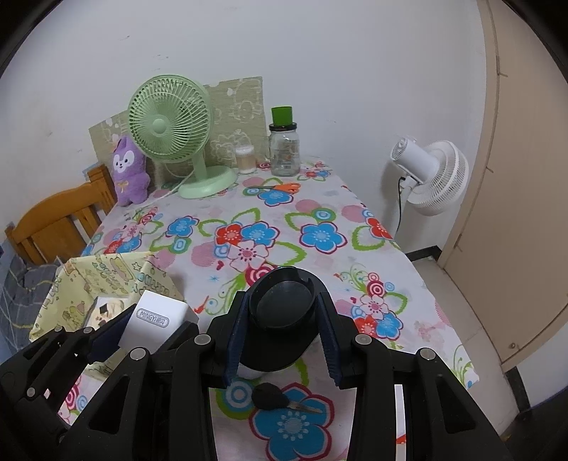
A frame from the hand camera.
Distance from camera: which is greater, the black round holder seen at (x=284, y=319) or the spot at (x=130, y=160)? The spot at (x=130, y=160) is further.
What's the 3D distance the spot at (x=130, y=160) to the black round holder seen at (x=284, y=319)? About 64.4 cm.
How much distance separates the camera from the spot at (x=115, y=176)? Maybe 49.5 cm.
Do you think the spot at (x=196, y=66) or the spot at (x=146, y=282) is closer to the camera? It's the spot at (x=146, y=282).
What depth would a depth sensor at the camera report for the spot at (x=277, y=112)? I'd say 46.7 cm.
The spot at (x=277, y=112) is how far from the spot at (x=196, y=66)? About 29.6 cm.
